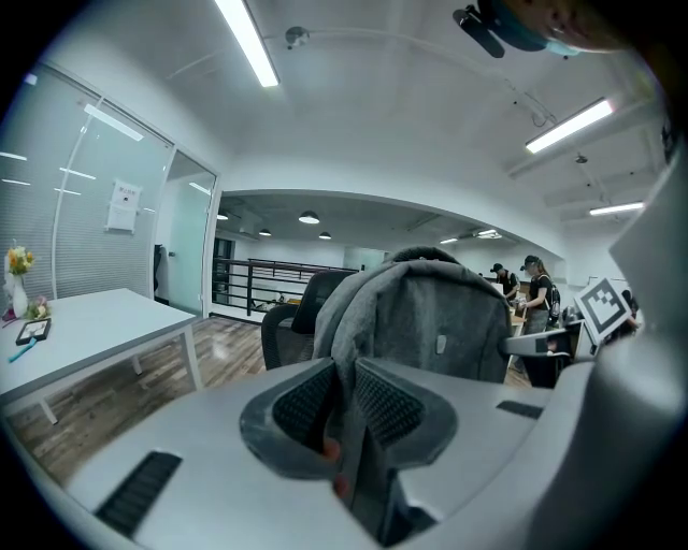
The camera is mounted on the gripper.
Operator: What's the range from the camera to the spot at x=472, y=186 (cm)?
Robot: About 223.1cm from the camera.
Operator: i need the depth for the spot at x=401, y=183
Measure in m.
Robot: Maybe 2.254m.
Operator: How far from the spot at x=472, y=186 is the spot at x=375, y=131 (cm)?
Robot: ~195.0cm
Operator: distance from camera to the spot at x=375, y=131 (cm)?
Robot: The camera is 207.4cm from the spot at x=375, y=131.
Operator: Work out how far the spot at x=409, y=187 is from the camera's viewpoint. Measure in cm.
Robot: Roughly 226.3cm.
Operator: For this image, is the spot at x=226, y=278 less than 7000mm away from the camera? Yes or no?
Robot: yes
